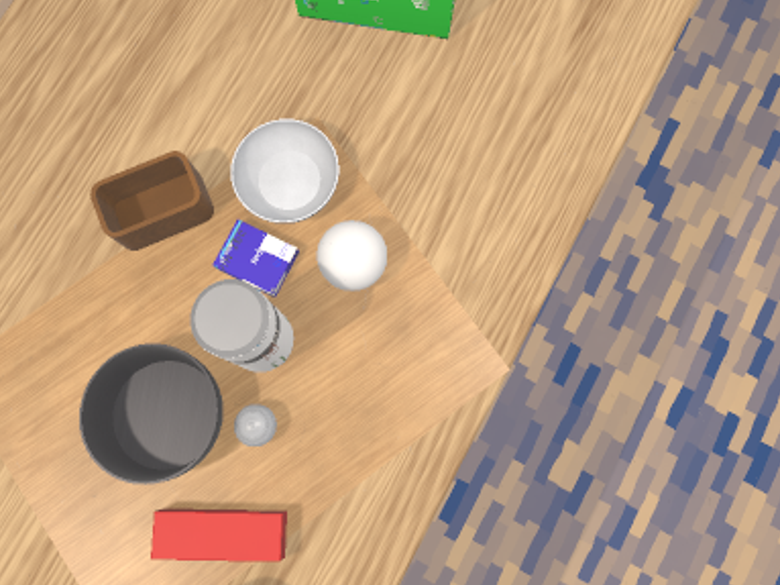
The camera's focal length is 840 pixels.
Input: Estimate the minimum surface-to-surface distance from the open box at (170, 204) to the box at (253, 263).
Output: 2.5 cm
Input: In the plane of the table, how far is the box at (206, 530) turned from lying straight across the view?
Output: 1 degree
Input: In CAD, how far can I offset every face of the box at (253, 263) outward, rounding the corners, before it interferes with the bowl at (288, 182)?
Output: 1.0 cm
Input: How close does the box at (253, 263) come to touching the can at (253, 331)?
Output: 1.0 cm
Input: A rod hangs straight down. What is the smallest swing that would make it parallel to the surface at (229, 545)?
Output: 90 degrees
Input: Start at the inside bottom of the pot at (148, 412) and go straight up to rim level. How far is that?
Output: 4.8 cm
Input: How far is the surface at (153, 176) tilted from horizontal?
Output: 88 degrees
